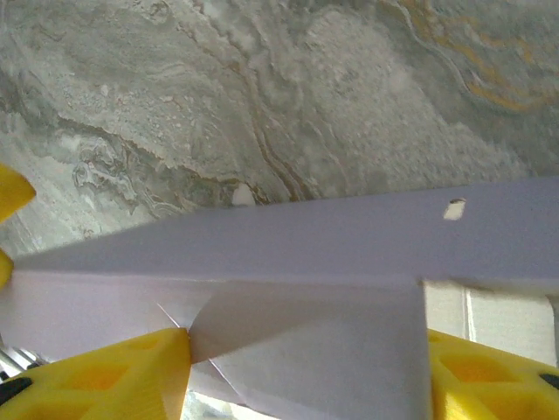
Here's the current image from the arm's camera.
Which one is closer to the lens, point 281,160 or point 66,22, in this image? Point 281,160 sits closer.
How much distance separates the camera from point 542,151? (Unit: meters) About 0.157 meters from the camera.
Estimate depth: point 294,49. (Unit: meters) Point 294,49 sits about 0.212 meters away.
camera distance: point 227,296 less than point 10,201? Yes.
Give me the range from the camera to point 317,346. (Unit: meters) Maybe 0.068 meters.
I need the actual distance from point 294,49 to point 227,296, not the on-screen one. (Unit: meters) They're about 0.180 meters apart.
